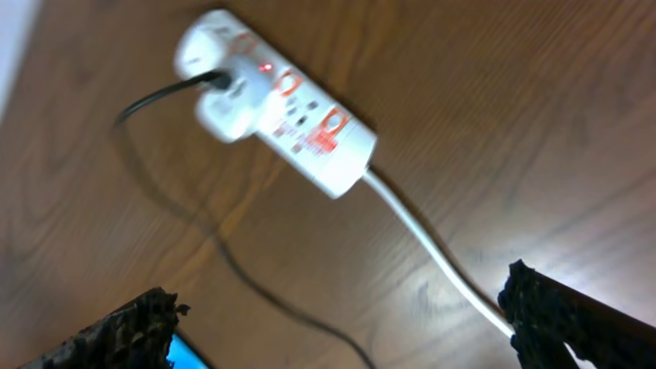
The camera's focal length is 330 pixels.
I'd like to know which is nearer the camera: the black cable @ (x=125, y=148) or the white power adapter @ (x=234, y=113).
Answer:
the white power adapter
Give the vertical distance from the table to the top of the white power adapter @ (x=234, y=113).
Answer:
0.059 m
